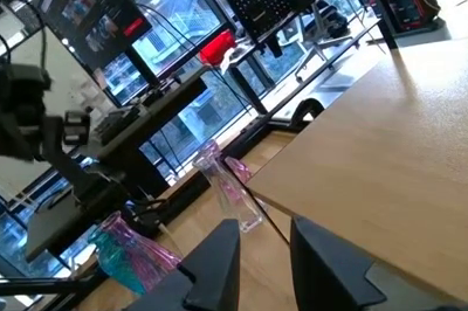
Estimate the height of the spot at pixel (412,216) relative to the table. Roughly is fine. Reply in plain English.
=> It's 0.00 m up.
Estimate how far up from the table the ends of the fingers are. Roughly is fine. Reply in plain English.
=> I'd estimate 0.08 m.
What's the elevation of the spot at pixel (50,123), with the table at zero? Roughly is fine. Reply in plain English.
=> It's 0.15 m up.
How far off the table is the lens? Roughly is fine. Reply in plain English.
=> The camera is at 0.14 m.
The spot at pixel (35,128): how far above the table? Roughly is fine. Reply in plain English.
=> It's 0.15 m up.
